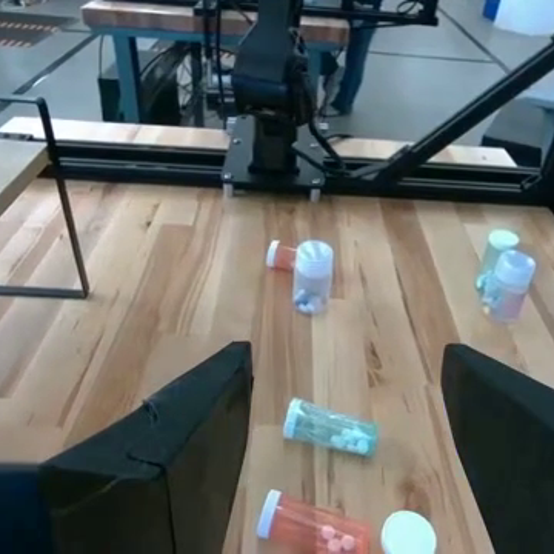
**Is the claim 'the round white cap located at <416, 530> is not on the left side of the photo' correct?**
Yes

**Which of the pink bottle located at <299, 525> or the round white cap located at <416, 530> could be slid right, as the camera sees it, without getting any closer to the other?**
The round white cap

